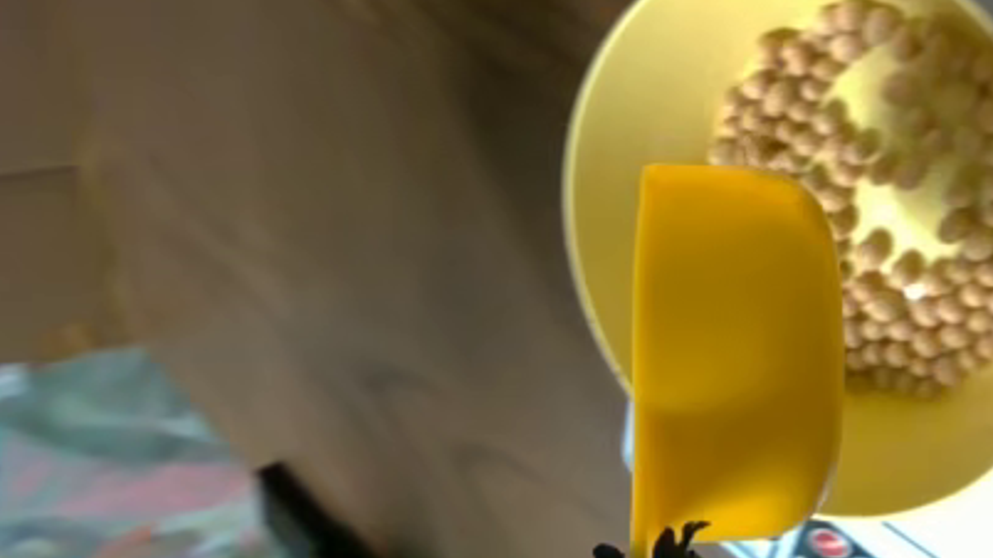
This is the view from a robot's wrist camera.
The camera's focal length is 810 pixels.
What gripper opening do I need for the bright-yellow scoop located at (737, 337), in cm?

Probably around 2.9 centimetres.

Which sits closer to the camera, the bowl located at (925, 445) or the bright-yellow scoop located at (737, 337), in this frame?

The bright-yellow scoop is closest.

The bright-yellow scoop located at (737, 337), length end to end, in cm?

I'd guess 5.1 centimetres.

